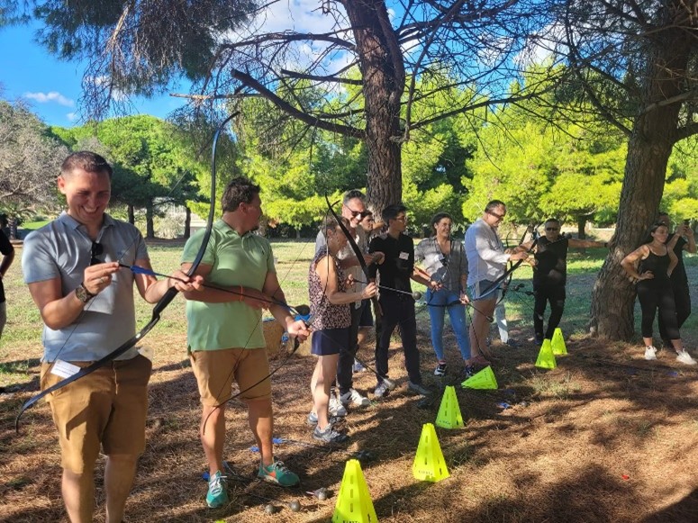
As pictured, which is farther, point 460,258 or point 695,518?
point 460,258

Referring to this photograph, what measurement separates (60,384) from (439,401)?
128 inches

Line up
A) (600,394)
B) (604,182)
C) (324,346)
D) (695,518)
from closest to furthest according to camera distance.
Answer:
(695,518) → (324,346) → (600,394) → (604,182)

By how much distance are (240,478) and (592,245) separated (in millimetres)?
5088

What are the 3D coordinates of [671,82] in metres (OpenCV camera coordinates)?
(3.63, -2.02, 6.09)

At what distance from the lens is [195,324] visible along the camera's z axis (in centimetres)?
283

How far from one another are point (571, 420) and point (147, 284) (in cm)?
338

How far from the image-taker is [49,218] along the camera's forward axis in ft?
130

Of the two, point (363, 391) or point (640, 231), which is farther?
point (640, 231)

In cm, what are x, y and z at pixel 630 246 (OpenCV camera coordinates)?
(344, -19, 662)

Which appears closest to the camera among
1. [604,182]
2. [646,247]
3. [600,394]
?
[600,394]

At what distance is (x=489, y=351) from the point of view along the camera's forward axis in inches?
248

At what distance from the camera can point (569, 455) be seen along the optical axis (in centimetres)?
357

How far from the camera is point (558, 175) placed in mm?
18500

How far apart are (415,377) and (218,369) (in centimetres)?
233

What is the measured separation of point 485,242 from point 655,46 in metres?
2.78

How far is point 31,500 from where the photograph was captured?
9.73 feet

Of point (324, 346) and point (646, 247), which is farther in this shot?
point (646, 247)

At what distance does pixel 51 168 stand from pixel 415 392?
85.6ft

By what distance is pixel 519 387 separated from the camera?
5.07m

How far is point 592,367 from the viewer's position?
18.8 ft

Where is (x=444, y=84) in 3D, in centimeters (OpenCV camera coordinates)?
(102, -190, 578)

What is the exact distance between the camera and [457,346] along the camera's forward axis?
6.83 metres
